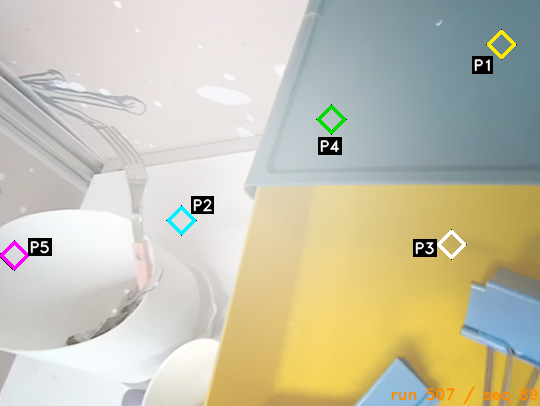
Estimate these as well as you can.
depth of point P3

26.7 centimeters

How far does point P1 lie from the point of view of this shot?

23.5 centimeters

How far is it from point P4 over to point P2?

37.6 centimeters

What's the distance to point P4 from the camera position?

26.5 centimeters

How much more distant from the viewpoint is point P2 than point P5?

15.0 centimeters

